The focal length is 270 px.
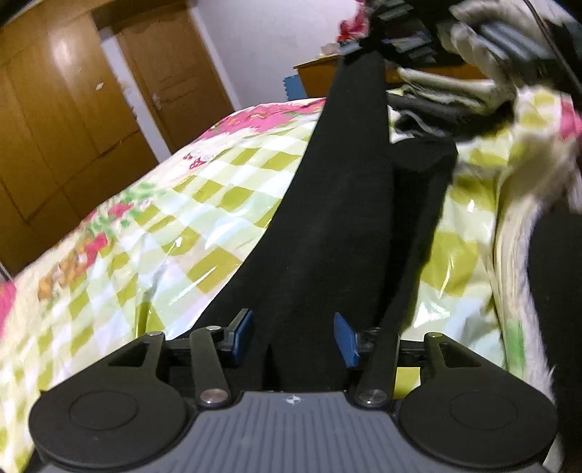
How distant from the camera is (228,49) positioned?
227.6cm

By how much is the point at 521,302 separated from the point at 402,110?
42.3 centimetres

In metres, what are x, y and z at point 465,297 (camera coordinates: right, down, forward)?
(0.124, 0.034, 0.168)

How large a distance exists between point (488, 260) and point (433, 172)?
13.3 centimetres

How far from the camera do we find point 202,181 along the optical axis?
0.539 m

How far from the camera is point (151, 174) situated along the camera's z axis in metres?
0.895

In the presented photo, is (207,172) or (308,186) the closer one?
(308,186)

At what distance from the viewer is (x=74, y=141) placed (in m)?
1.527

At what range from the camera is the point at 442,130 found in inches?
14.80

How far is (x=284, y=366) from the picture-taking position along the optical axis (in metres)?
0.163

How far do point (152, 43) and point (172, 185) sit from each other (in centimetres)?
274.9

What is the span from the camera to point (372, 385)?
0.063 metres

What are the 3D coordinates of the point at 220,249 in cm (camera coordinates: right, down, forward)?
(-9.0, -0.1, 32.6)

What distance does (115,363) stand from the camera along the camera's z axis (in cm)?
6.7

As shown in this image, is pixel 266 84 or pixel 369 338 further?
pixel 266 84

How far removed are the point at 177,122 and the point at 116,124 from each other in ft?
2.848

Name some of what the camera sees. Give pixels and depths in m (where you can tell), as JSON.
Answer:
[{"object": "pale glove", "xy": [473, 47]}, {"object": "glossy green-and-white check cover", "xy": [175, 226], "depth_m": 0.427}]
